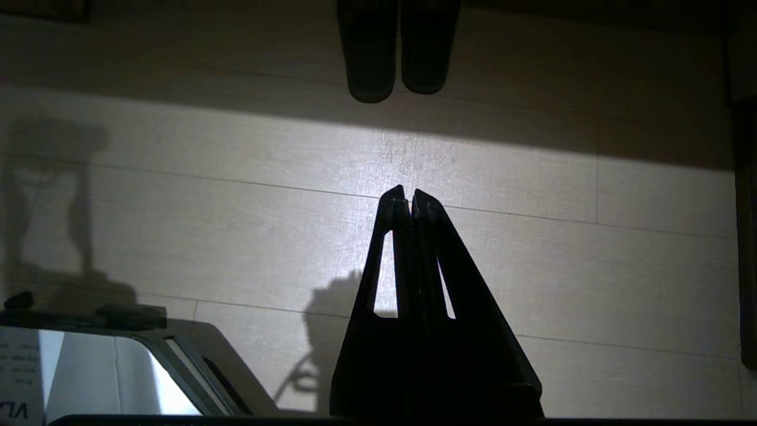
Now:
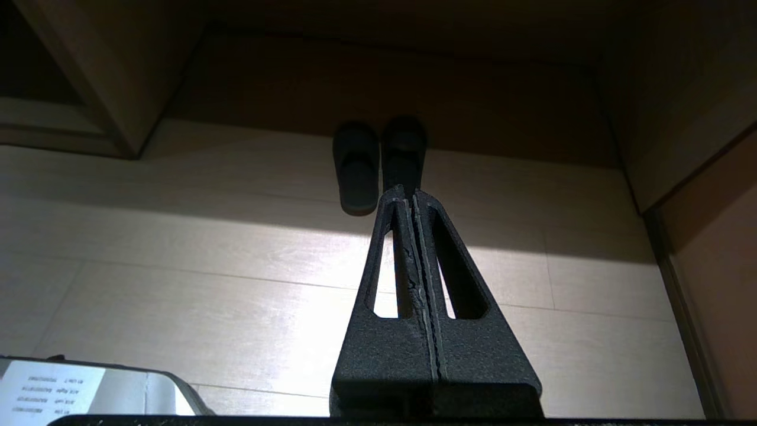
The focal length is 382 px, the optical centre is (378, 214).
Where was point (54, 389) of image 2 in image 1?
[9, 356]
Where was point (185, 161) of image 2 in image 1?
[145, 24]
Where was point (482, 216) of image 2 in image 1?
[525, 105]
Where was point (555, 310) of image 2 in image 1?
[597, 225]
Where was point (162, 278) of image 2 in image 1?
[140, 182]
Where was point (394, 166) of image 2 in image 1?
[416, 33]
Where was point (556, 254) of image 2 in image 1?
[610, 156]
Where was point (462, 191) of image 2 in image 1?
[502, 69]
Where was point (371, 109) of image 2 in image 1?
out of view
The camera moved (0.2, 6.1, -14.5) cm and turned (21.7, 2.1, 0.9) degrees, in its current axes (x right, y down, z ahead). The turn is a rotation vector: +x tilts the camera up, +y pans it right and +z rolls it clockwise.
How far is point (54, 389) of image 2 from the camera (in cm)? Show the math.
Same point in image 1: (9, 356)
Lens distortion: small
Without the rotation = (9, 356) rotated by (-21.7, -2.1, -0.9) degrees = (-124, 581)
Parallax in y = 581 − 389 = 192 px
Pixels from centre = 581 − 214 = 367 px
Depth = (focal length × move down − pixels from centre × move ahead) ÷ parallax = (382 × 6.1 − 367 × (-14.5)) ÷ 192 = (2330.2 − (-5321.5)) ÷ 192 = 7651.7 ÷ 192 = 39.9 cm
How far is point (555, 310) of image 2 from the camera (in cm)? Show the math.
Same point in image 1: (597, 225)
Lens distortion: small
Without the rotation = (597, 225) rotated by (-21.7, -2.1, -0.9) degrees = (598, 373)
Parallax in y = 373 − 310 = 63 px
Pixels from centre = 373 − 214 = 159 px
Depth = (focal length × move down − pixels from centre × move ahead) ÷ parallax = (382 × 6.1 − 159 × (-14.5)) ÷ 63 = (2330.2 − (-2305.5)) ÷ 63 = 4635.7 ÷ 63 = 73.6 cm
